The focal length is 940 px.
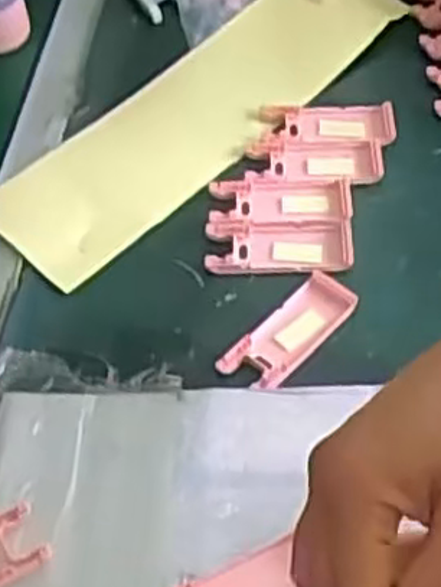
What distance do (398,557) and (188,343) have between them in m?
0.366

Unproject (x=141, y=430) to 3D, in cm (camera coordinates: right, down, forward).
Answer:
(-4.8, 8.5, 58.6)

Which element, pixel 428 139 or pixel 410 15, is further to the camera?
pixel 410 15

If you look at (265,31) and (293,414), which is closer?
(293,414)

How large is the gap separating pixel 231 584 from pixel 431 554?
254 mm

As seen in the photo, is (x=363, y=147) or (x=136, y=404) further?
(x=363, y=147)

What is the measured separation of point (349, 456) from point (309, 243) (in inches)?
15.47

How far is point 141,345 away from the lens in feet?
2.126

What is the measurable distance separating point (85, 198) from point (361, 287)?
21.4 cm

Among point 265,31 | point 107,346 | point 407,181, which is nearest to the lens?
point 107,346

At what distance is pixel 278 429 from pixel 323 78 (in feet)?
1.164

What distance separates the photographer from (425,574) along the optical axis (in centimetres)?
30.0

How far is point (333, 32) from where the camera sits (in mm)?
823

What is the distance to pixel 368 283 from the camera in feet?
2.169

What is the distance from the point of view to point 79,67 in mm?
795

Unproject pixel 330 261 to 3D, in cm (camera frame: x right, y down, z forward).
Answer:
(7.9, -2.3, 67.5)

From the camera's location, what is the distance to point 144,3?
853 mm

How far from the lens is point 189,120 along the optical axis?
0.762 m

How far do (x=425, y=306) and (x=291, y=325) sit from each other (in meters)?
0.096

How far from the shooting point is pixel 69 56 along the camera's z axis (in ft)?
2.670

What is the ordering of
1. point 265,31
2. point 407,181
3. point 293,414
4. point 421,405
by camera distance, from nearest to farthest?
point 421,405, point 293,414, point 407,181, point 265,31

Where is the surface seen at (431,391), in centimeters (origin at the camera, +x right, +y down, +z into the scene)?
(7.2, 3.4, 31.7)

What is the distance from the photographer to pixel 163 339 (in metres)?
0.653
